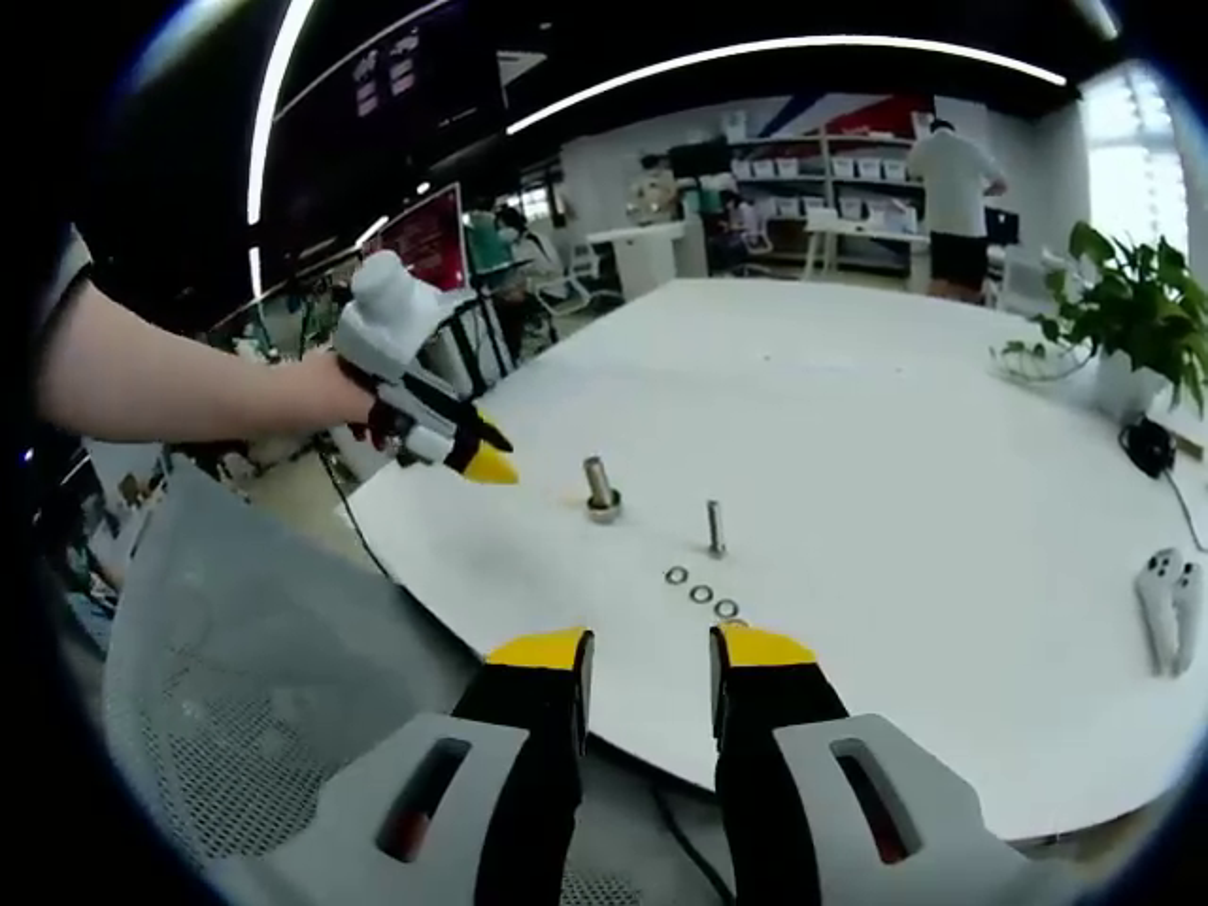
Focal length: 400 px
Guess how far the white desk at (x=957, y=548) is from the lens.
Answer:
26.5 cm.
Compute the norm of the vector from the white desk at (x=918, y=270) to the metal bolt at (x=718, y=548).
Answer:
276.2 cm.
